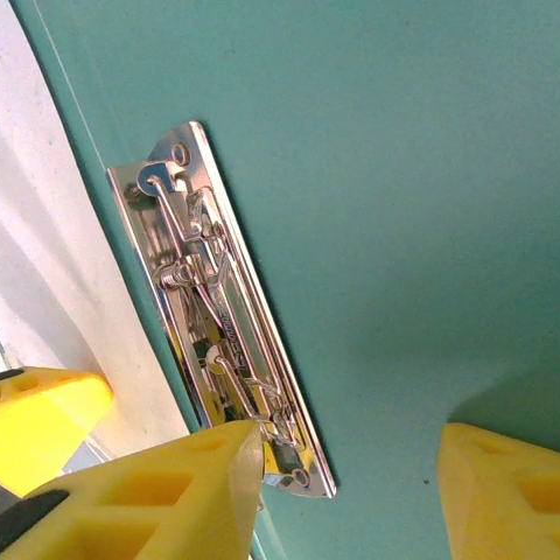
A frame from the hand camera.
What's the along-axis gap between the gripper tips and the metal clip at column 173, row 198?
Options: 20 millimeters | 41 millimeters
41 millimeters
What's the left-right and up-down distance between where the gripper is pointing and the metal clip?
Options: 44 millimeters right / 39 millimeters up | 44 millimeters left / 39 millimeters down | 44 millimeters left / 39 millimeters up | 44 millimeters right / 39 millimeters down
44 millimeters left / 39 millimeters up
